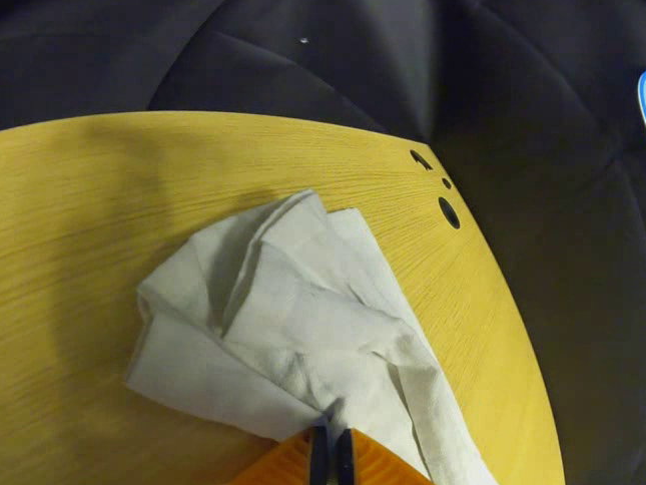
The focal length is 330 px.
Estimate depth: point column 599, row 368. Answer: 36.1cm
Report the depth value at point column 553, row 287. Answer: 41.2cm
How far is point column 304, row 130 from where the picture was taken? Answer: 26.9cm
